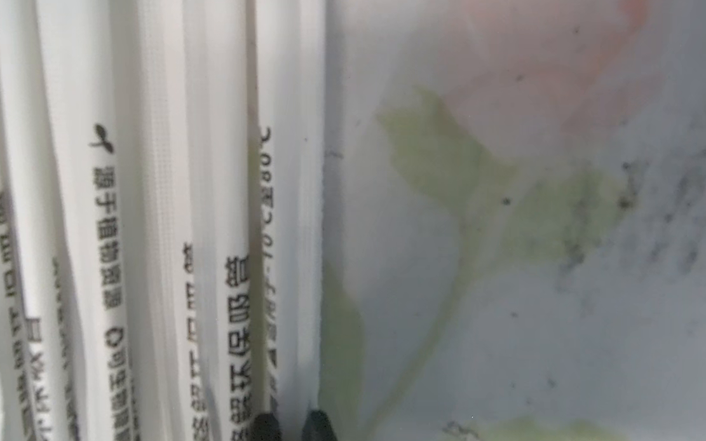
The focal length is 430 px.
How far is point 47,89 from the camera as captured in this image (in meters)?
0.068

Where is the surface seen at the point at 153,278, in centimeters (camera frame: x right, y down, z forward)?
(-4.2, 1.1, 8.5)

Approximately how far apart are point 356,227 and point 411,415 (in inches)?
1.74

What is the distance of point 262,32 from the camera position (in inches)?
2.96

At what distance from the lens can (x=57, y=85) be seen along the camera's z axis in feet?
0.220

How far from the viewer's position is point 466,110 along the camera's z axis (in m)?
0.089

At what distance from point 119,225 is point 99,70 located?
0.089 ft

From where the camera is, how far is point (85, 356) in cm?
8.3

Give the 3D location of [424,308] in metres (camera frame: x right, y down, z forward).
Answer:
(0.015, 0.017, 0.099)

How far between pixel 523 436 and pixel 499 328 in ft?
0.086

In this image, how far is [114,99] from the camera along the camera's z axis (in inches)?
2.80

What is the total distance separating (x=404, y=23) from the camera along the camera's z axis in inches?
3.24

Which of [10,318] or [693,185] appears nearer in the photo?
[10,318]

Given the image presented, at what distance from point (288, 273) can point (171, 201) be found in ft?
0.089

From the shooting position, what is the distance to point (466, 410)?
10.8cm

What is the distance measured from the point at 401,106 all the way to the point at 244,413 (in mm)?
69

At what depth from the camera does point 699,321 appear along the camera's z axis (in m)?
0.107

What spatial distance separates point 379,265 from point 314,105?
1.37 inches

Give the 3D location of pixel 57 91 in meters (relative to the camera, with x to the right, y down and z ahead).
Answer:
(-0.053, -0.021, 0.067)

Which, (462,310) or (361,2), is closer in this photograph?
(361,2)
